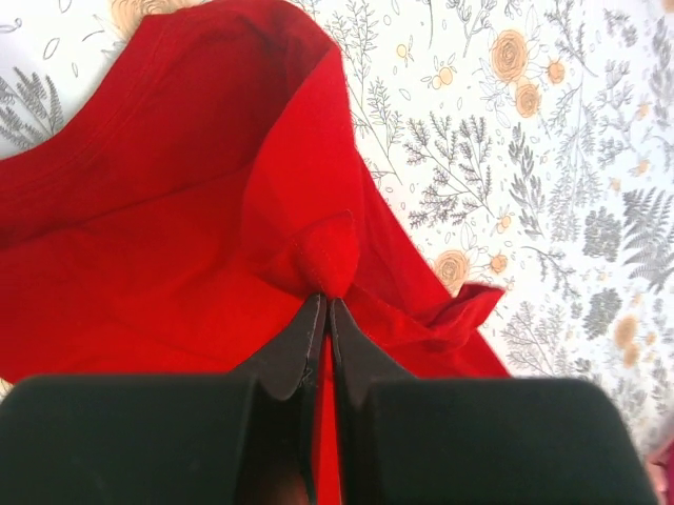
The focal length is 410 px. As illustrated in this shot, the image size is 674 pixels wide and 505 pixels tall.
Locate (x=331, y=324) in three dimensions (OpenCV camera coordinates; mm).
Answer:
(1, 19, 117)

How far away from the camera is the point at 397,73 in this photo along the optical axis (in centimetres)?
29.5

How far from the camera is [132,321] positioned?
26.2 centimetres

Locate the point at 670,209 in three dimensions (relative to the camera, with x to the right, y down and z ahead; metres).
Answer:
(0.390, -0.053, 0.465)

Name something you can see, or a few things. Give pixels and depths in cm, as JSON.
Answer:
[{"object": "red t-shirt", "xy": [159, 242], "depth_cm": 25.8}]

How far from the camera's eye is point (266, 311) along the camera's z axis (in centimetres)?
29.1

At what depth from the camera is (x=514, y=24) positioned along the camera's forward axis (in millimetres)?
326

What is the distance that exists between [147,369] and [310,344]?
8.51 inches

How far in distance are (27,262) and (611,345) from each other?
22.28 inches

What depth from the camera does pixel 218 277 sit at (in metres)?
0.28

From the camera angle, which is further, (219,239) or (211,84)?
(219,239)

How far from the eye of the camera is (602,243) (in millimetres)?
429

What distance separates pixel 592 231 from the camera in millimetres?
418

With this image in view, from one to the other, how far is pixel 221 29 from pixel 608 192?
1.293 ft

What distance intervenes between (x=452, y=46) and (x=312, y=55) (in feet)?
0.41

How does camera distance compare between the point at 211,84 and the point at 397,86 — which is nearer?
the point at 211,84

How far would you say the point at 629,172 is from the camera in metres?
0.42

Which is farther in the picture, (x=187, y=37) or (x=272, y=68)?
(x=272, y=68)
